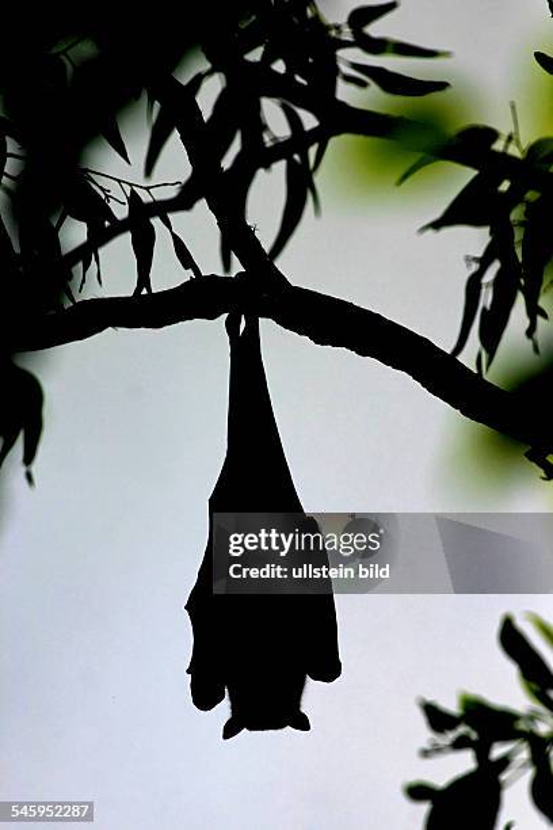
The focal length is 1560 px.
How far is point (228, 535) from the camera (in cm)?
108.0
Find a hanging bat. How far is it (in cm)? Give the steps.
Location: (255, 623)
Edges: (247, 318), (263, 728)
Size in the image = √((263 − 247)² + (728 − 318)²) = 410 px
Actual size ≈ 29.0 cm
Distance = focal length × actual size ÷ size in the image = 1560 × 29.0 ÷ 410 = 110.3 cm
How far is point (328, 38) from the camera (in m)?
0.907
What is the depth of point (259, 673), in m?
1.101
